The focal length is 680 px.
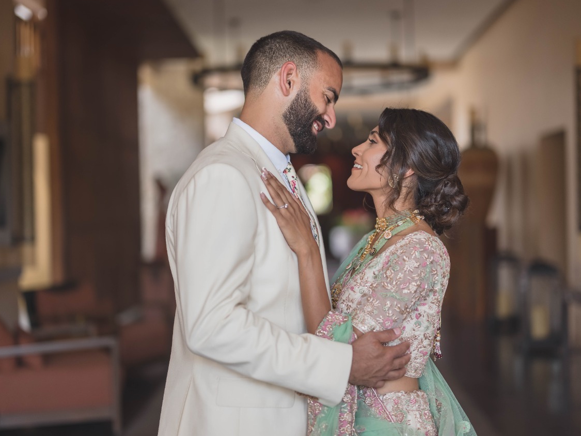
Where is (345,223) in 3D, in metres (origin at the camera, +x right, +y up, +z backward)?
(1.60, -0.17, -19.51)

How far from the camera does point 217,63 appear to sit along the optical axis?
1271cm

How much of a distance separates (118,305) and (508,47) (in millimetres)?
6226

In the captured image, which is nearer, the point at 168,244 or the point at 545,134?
the point at 168,244

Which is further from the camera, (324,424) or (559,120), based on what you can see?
(559,120)

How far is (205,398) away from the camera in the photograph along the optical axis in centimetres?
166

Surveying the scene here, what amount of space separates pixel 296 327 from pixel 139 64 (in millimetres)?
8522

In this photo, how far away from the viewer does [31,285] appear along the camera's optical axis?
7.22 metres

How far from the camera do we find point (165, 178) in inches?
455

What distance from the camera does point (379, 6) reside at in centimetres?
920

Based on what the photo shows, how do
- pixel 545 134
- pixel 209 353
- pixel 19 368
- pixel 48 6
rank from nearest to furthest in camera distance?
1. pixel 209 353
2. pixel 19 368
3. pixel 48 6
4. pixel 545 134

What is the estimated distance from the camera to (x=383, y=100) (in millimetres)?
17052

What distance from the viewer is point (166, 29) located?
325 inches

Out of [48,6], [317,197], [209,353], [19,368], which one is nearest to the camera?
[209,353]

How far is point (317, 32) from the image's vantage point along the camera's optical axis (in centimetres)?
1071

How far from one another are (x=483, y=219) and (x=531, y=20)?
2.53 metres

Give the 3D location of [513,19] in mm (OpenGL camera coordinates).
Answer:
(2967, 2641, -8943)

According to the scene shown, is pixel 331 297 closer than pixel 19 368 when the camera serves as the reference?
Yes

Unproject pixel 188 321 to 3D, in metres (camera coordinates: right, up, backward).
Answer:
(-0.23, -0.24, -1.54)

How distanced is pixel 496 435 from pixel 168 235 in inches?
124

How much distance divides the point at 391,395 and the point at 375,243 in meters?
0.45

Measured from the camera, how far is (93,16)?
24.9ft

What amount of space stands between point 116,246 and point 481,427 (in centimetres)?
530
